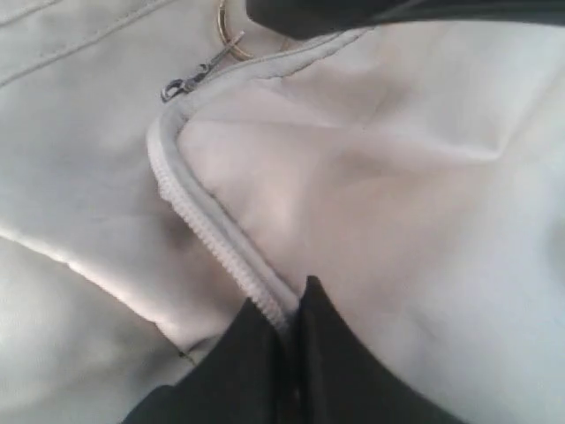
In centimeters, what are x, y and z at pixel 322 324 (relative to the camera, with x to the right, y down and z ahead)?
(0.9, 2.7, 8.9)

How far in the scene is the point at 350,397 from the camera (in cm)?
6.5

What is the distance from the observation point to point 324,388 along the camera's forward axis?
0.224 ft

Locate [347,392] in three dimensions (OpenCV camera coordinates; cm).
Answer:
(1.0, 3.1, 6.7)

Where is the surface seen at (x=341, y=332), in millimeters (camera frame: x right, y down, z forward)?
(12, 28, 86)

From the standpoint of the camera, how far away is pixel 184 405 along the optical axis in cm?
6.3

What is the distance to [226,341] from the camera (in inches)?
3.32

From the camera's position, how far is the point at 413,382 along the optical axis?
5.99 inches

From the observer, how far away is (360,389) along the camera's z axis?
68 mm

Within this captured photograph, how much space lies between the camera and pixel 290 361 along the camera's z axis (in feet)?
0.311

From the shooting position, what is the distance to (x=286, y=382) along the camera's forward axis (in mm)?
94

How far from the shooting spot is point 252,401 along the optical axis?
6.4cm
